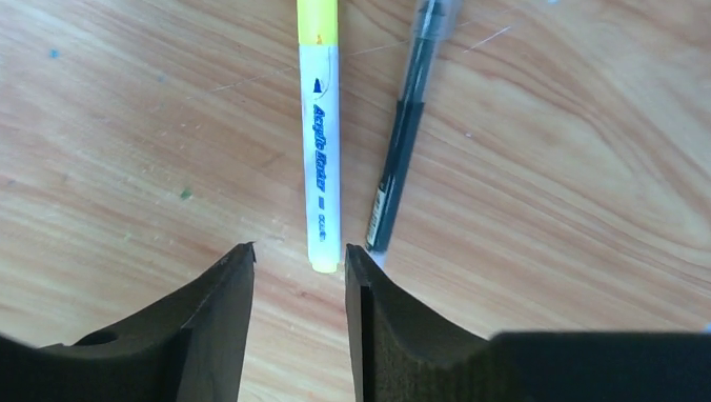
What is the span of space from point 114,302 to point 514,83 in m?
0.193

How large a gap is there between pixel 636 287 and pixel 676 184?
57 millimetres

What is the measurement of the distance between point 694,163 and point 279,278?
7.18 inches

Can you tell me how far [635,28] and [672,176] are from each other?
0.230 feet

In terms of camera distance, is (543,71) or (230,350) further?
(543,71)

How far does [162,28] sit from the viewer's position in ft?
0.472

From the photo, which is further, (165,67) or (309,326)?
(309,326)

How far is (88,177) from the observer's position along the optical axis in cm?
16.6

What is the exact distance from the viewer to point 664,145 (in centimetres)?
19.3

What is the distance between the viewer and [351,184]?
0.600 ft

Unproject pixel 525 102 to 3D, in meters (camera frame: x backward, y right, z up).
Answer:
(-0.175, 0.063, 0.037)

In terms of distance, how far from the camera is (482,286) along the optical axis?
8.66 inches

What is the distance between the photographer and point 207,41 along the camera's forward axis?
0.148 m

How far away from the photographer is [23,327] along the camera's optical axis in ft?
0.652

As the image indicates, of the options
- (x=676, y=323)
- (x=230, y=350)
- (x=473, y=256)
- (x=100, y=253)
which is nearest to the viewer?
(x=230, y=350)

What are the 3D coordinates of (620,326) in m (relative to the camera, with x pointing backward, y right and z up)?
(-0.246, 0.136, -0.065)

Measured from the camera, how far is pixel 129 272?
19.1cm

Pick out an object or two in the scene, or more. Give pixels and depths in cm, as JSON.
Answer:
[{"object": "slim black pen", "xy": [412, 103], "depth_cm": 16.2}, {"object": "yellow pen", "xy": [321, 136], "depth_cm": 15.8}]
